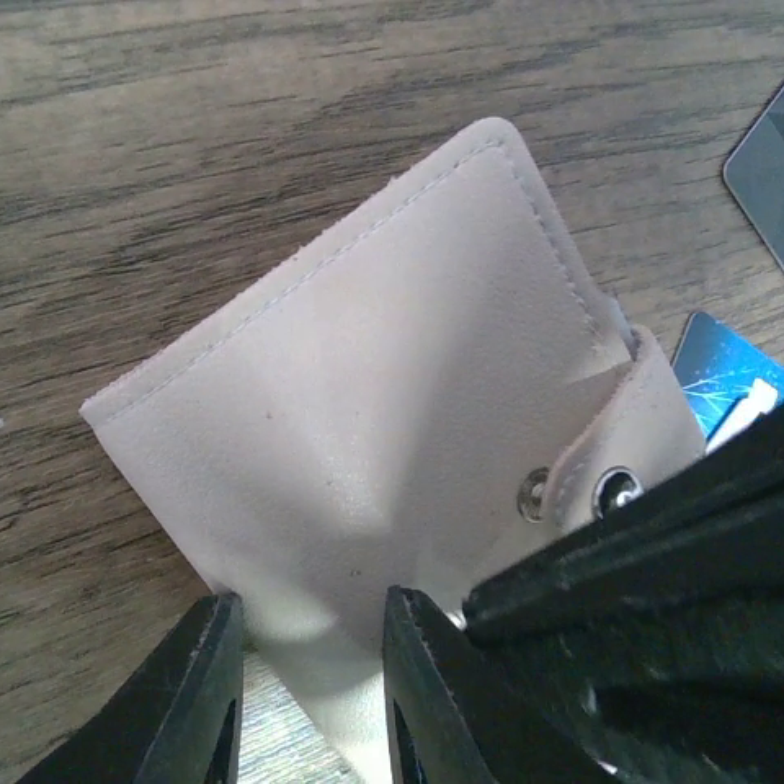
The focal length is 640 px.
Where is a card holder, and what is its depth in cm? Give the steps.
Location: (410, 407)
Edge pixels: (235, 592), (620, 315)
Apparent size = sqrt((620 - 235)**2 + (592 - 315)**2) = 474 px
Actual size ~ 7.1 cm
Depth = focal length * actual size / apparent size = 640 * 7.1 / 474 = 9.6 cm
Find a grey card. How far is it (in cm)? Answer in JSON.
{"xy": [778, 167], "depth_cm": 14.0}
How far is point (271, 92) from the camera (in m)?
0.101
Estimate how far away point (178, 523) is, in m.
0.087
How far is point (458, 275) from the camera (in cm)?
9.0
